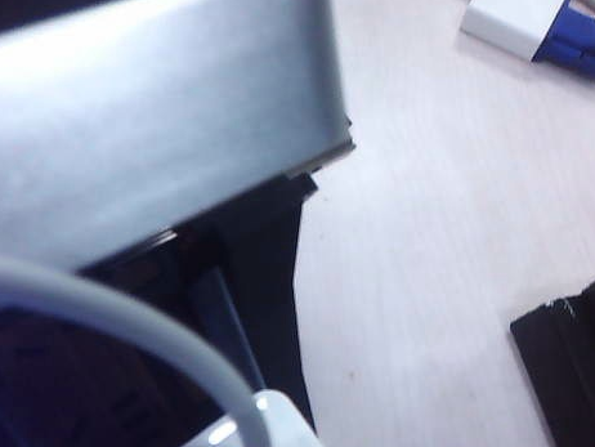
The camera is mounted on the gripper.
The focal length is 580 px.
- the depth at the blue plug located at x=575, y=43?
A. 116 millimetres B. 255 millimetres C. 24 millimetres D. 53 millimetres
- B
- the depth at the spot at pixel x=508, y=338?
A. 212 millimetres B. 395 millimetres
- A
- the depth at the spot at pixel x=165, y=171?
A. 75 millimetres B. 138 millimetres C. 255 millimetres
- A
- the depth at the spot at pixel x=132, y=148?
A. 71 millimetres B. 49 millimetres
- A
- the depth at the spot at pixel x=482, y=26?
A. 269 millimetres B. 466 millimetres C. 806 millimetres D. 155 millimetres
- A
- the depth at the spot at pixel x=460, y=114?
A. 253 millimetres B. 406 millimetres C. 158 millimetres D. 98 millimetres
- A
